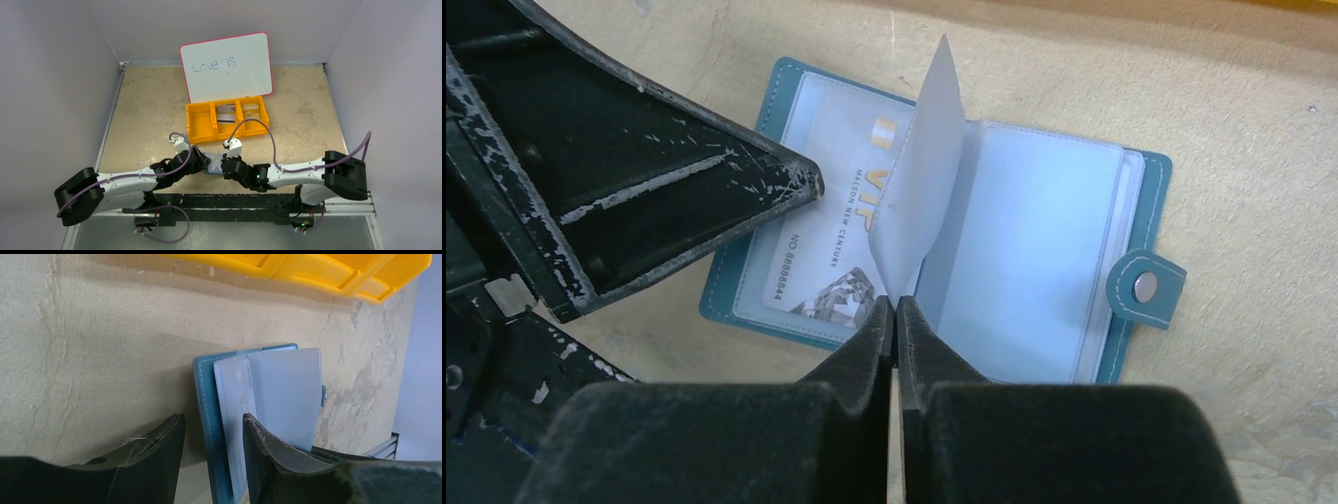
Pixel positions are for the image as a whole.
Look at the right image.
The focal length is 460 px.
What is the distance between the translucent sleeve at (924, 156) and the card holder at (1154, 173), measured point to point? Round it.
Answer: about 9 cm
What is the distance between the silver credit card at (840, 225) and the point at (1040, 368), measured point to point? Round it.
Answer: about 9 cm
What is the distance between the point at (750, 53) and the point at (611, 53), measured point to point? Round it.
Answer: about 8 cm
